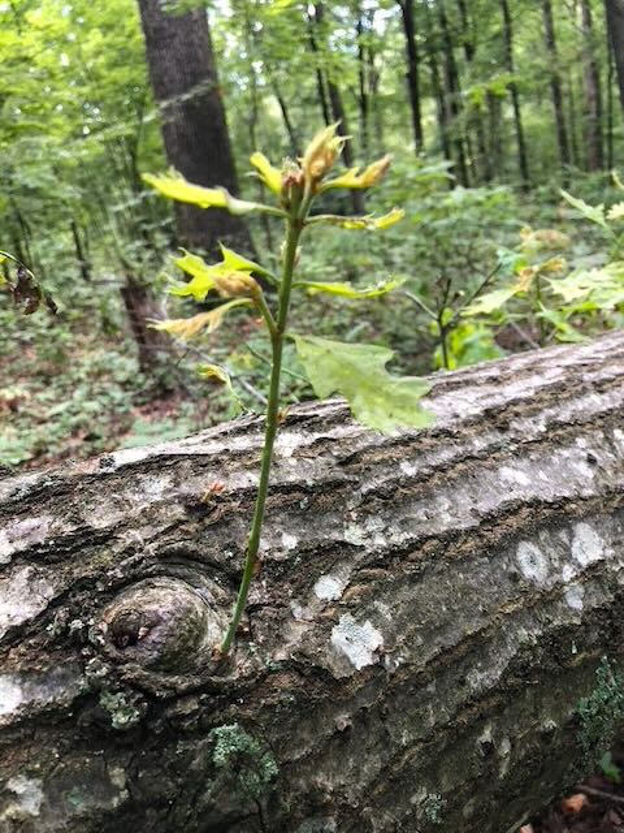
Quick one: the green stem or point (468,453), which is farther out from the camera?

point (468,453)

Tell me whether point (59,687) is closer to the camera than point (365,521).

yep

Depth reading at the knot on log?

43.2 cm

